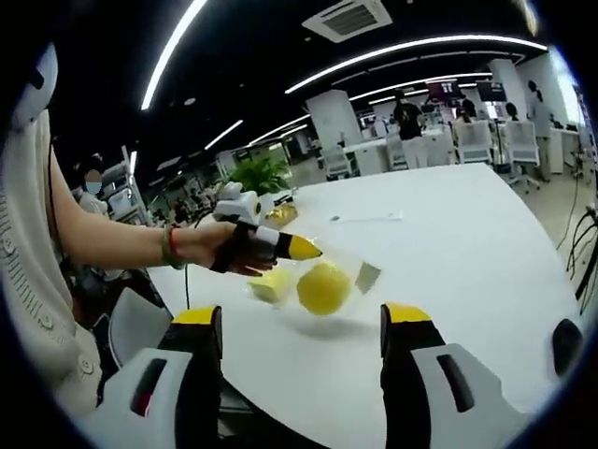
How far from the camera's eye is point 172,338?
0.206 feet

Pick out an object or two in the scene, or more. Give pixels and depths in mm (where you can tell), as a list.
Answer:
- clear bag (350,271)
- block (270,284): 411 mm
- table (486,243)
- yellow ball (323,287): 274 mm

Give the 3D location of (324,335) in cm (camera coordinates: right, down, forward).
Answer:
(4.1, 19.1, 29.2)

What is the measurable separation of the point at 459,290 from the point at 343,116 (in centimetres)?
551.2

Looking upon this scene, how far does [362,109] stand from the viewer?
15.471 ft

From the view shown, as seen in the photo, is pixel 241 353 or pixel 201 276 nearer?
pixel 241 353

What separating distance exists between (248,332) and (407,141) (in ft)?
9.643

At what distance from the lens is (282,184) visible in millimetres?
1035

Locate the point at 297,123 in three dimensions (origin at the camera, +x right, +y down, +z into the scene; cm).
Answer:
(-7.8, -276.3, 504.1)

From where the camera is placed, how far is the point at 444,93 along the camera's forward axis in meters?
2.040

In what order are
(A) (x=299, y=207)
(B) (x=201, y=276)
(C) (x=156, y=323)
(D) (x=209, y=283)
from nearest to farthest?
(C) (x=156, y=323), (D) (x=209, y=283), (B) (x=201, y=276), (A) (x=299, y=207)

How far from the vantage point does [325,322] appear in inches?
12.49

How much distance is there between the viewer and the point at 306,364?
0.246 meters

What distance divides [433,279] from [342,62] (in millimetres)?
4709

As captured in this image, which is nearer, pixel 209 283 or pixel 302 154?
pixel 209 283

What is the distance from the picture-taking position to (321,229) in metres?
0.686

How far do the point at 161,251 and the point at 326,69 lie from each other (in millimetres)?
4739

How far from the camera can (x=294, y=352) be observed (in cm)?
27.6
